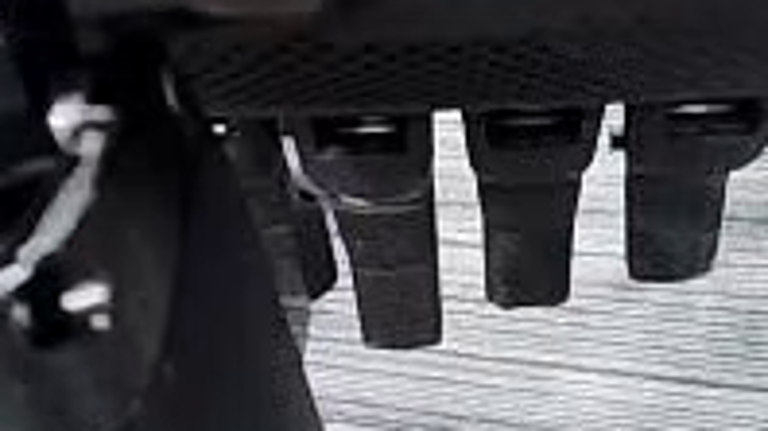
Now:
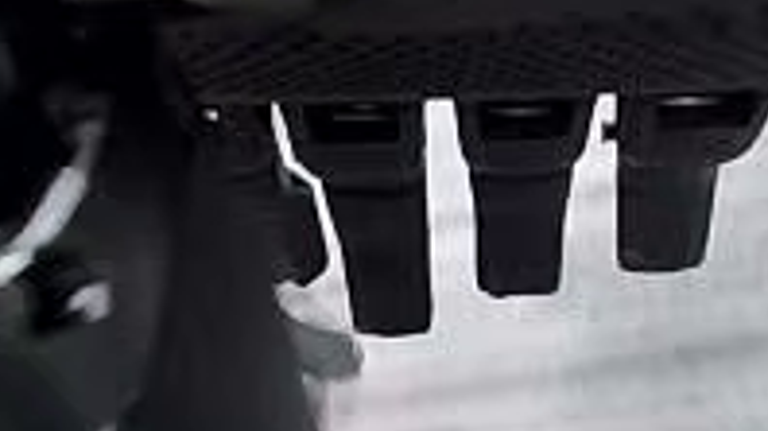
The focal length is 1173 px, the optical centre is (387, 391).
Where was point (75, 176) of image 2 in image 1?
on the gripper
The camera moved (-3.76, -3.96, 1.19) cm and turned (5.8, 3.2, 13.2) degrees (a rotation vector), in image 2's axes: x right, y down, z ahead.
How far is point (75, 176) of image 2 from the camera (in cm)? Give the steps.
Same point in image 1: it moves with the camera, so can't triangulate
Depth ≈ 5.8 cm
